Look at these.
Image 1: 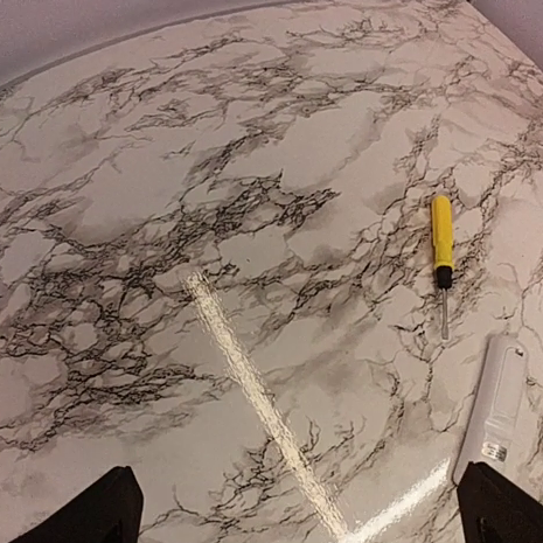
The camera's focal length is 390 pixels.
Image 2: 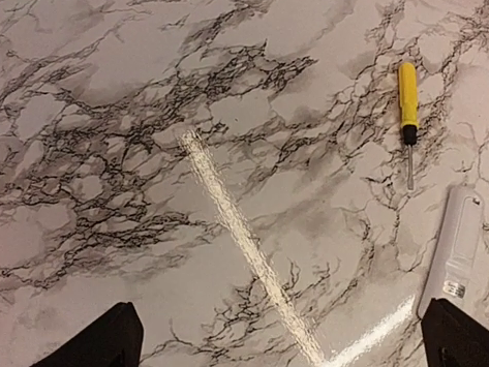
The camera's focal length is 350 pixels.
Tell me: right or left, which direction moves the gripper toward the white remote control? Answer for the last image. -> right
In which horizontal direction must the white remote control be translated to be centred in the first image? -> left
